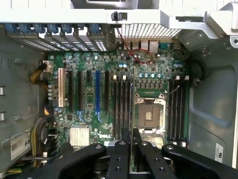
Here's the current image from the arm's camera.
> Determine whether the processor socket at column 148, row 116 is positioned at a distance of less than 18 centimetres from the camera. (Y/N)
N
> From the camera's point of view, which is nearer: pixel column 29, row 30 or the silver heatsink at column 80, row 136?
Pixel column 29, row 30, by the look of it.
> At what distance from the camera does pixel column 155, row 92 appear (centimeters)? Round it.
Roughly 33 centimetres.
> Depth estimate for pixel column 169, row 71, please. [centimeters] Round it.
33 centimetres from the camera.
